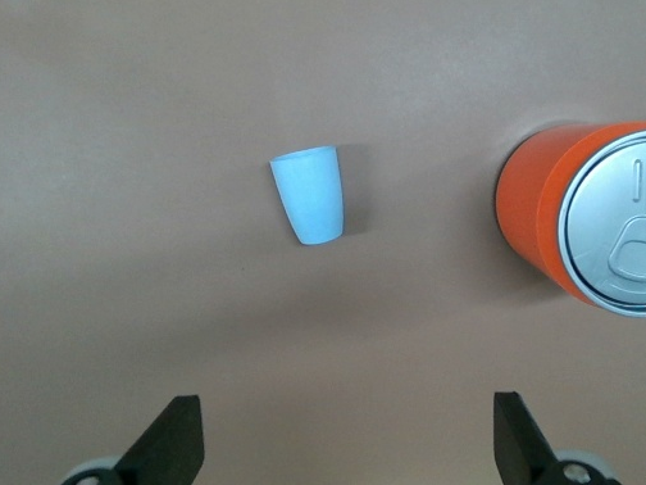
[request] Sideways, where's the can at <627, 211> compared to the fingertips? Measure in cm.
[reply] Looks like 23.2 centimetres to the right.
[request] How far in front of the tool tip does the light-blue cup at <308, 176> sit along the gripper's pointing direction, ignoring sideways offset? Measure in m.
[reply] Approximately 0.404 metres.
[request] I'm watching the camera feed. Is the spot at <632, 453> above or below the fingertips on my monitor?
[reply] The spot at <632, 453> appears below the fingertips in the photo.
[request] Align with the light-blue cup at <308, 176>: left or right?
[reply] Left, judging by the image.
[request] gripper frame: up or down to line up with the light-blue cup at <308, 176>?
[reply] The gripper should go up.
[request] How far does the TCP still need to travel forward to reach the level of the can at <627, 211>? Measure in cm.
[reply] Looks like 27.8 centimetres.
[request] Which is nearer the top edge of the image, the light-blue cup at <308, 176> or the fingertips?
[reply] The light-blue cup at <308, 176> is closer to the top edge than the fingertips.
